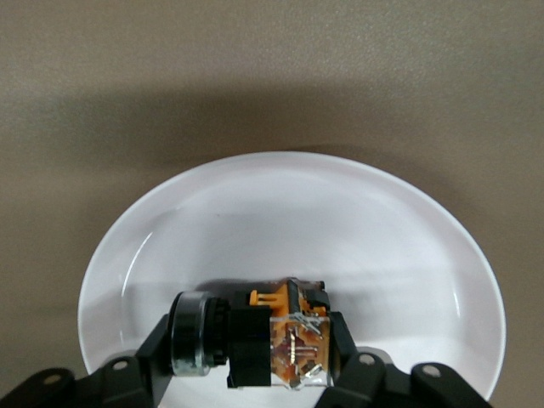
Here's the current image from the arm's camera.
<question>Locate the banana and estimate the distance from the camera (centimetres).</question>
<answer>No banana in view, so I can't say.</answer>
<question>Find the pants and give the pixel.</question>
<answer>I can't tell, because I don't see any pants.</answer>
